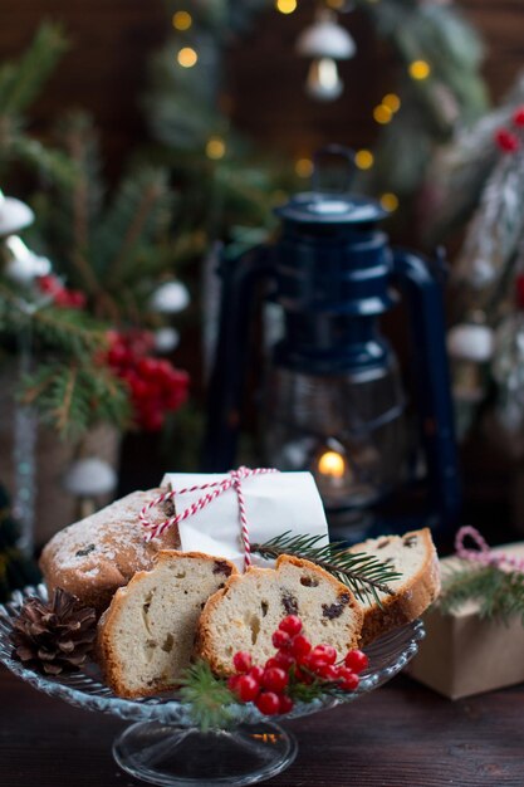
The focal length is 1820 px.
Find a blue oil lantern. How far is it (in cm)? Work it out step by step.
Location: (336, 357)
Opposite edges: (324, 154), (366, 519)
Span in the image = √((366 − 324)² + (519 − 154)²) = 367 px
Actual span ≈ 25.9 cm
Depth = focal length × actual span ÷ span in the image = 1820 × 25.9 ÷ 367 = 128.4 cm
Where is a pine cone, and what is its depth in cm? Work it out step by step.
Location: (54, 634)
Opposite edges: (14, 655), (94, 612)
Span in the image = √((94 − 14)² + (655 − 612)²) = 91 px
Actual span ≈ 4.8 cm
Depth = focal length × actual span ÷ span in the image = 1820 × 4.8 ÷ 91 = 96.0 cm
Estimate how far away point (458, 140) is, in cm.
139.4
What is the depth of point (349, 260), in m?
1.229
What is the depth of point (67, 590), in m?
0.989
